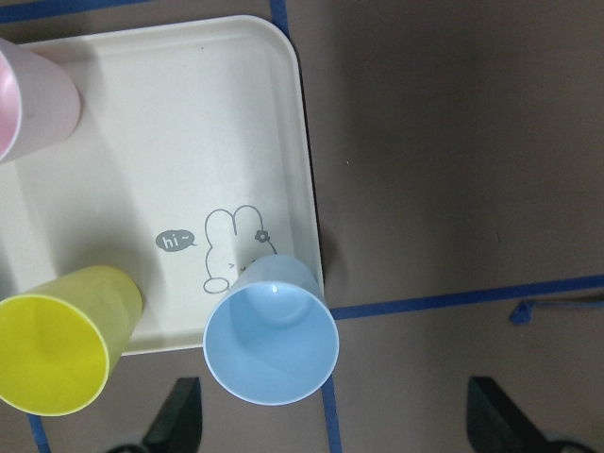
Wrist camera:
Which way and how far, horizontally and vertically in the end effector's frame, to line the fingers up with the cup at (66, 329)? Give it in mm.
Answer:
174 millimetres left, then 26 millimetres down
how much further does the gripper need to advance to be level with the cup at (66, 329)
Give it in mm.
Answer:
131 millimetres
